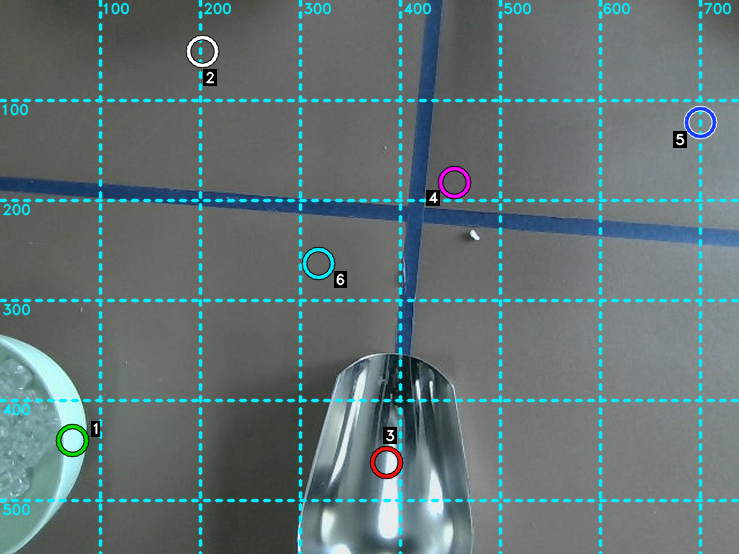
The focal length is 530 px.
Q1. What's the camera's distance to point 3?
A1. Around 31 centimeters.

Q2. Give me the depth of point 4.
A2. Around 34 centimeters.

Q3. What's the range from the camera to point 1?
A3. Around 31 centimeters.

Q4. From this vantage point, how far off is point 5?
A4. Around 33 centimeters.

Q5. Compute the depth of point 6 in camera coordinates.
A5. Around 35 centimeters.

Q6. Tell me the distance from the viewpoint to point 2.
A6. Around 36 centimeters.

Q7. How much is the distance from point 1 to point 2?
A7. Around 26 centimeters.

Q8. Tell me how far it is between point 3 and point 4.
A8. Around 18 centimeters.

